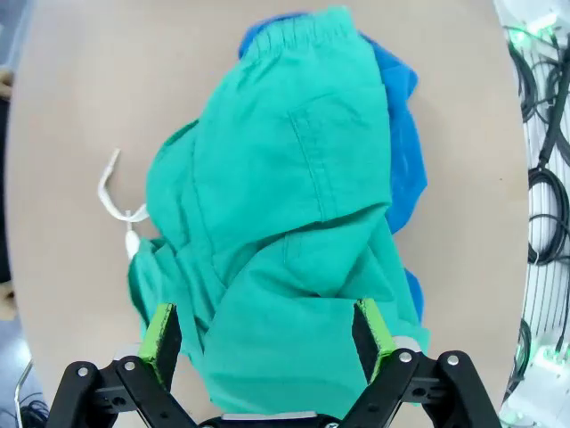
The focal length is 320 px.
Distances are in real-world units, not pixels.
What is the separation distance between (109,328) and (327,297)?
0.723 feet

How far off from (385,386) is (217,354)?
0.114 m

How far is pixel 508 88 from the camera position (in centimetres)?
30.1

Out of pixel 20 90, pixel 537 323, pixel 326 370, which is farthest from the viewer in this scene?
pixel 537 323

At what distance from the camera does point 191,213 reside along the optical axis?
198mm

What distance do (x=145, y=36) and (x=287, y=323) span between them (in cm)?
28.7

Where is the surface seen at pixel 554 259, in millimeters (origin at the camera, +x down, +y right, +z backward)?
(84, 520, -459)

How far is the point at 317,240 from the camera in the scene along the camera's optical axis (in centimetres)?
17.8

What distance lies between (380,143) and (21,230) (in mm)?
340

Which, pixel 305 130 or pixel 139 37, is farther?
pixel 139 37

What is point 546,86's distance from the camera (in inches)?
18.01

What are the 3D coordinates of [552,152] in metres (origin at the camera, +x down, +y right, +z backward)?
(-0.124, 0.527, -0.466)

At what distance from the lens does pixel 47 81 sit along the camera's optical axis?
253mm

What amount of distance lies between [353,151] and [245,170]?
0.202 ft

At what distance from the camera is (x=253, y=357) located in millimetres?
168

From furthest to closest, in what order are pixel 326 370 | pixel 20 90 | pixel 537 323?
pixel 537 323, pixel 20 90, pixel 326 370

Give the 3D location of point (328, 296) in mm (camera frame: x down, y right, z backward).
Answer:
(47, 26, -184)

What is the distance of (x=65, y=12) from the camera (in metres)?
0.250

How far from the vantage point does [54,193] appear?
0.849ft

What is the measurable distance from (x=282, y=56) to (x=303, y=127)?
53 mm

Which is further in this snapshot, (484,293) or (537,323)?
(537,323)

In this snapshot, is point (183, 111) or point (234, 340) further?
point (183, 111)

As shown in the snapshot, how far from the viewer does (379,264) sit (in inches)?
7.71
